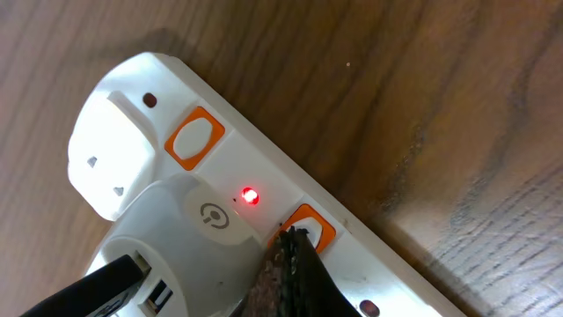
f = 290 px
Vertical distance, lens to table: 113 mm.
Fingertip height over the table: 31 mm.
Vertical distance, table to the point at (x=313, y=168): 0 mm.
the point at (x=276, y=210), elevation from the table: 23 mm.
